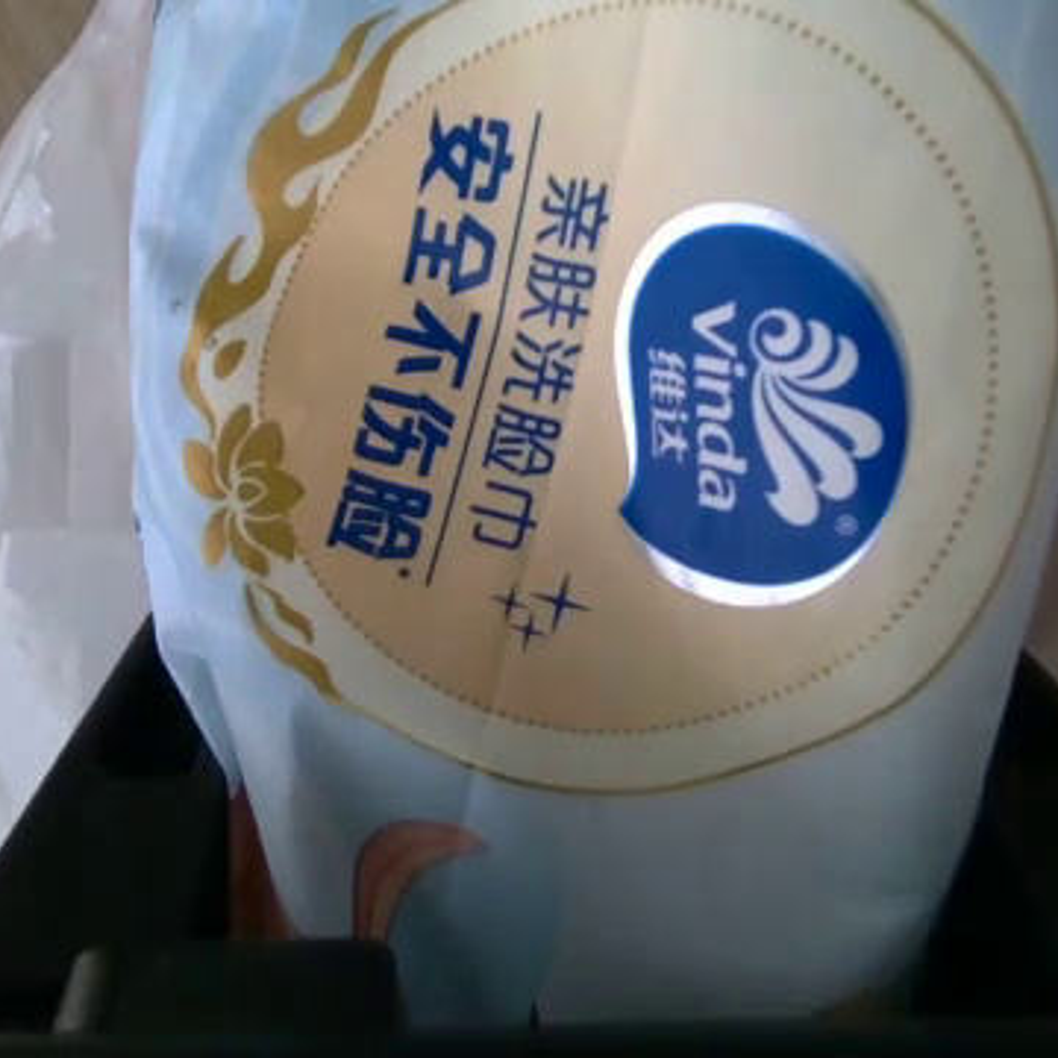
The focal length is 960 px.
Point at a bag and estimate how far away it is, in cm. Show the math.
Pixel: (618, 277)
Opposite edges: (142, 511), (1053, 511)
Size in pixels = 1053 - 142 = 911 px
Actual size ≈ 6.9 cm
Depth = focal length × actual size / size in pixels = 960 × 6.9 / 911 = 7.3 cm
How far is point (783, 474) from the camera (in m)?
0.068
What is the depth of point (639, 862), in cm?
7.2
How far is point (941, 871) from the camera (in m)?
0.075
